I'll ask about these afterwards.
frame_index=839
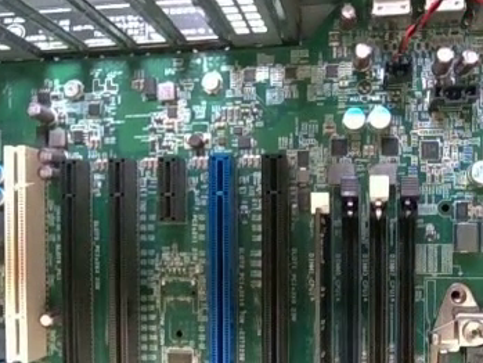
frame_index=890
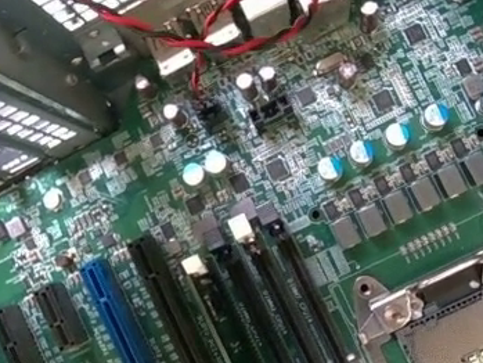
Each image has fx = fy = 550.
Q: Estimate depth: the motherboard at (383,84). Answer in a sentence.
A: The distance between the lens and the motherboard at (383,84) is 20.3 cm.
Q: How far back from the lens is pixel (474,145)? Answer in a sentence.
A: Seen from the camera, pixel (474,145) lies at a depth of 19.5 cm.
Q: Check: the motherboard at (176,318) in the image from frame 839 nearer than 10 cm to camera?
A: No.
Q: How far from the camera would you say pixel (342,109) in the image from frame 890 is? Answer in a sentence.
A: In camera coordinates, pixel (342,109) in the image from frame 890 has a depth of 20.4 cm.
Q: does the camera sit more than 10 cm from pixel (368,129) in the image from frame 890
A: Yes.
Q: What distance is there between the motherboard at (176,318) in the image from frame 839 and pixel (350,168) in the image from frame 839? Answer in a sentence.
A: The straight-line distance between the motherboard at (176,318) in the image from frame 839 and pixel (350,168) in the image from frame 839 is 9.1 cm.
